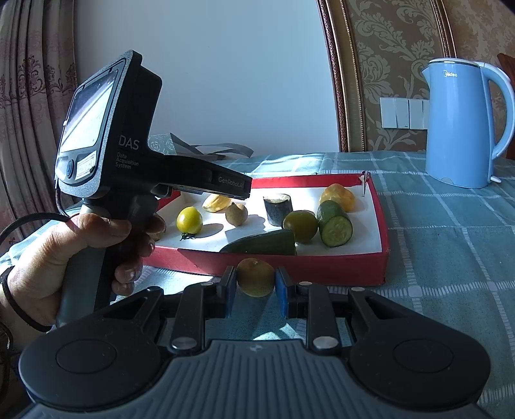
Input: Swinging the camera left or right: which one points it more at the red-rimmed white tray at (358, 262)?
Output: right
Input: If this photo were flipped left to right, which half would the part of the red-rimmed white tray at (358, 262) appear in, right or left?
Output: left
